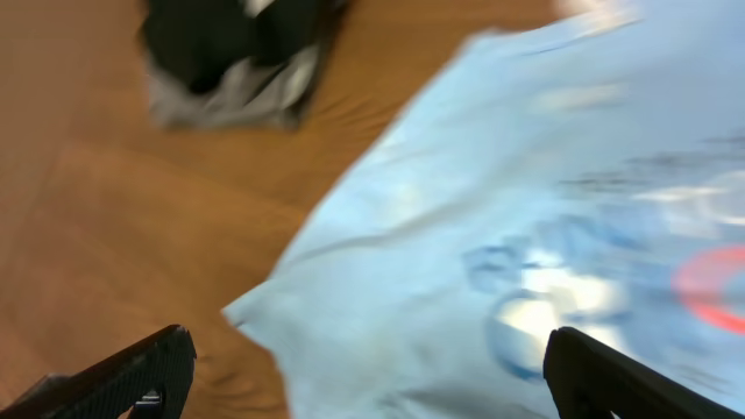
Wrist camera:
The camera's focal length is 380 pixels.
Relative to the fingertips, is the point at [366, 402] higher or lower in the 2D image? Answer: Lower.
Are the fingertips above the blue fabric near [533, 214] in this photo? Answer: No.
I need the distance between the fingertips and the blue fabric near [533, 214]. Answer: Approximately 21.5 centimetres.
